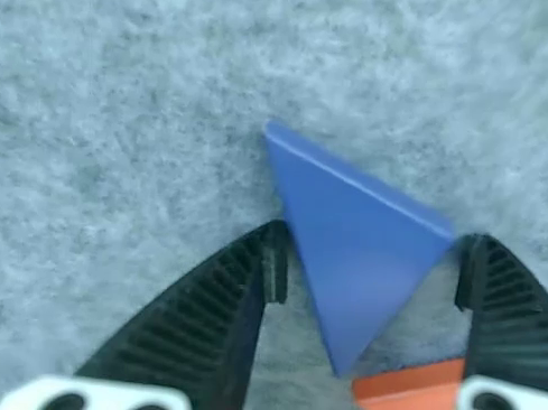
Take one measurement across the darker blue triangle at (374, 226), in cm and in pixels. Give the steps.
True size ≈ 3.0 cm
Edge pixels: (298, 251), (432, 209)
Size in the image = √((432 − 298)² + (251 − 209)²) = 140 px
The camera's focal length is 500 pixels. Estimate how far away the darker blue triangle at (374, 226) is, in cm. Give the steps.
Depth = focal length × true size / size in the image = 500 × 3.0 / 140 = 10.7 cm
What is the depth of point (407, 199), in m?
0.108
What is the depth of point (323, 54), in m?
0.102
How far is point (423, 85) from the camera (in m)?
0.104
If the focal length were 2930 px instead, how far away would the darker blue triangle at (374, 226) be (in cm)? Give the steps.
Depth = focal length × true size / size in the image = 2930 × 3.0 / 140 = 62.8 cm
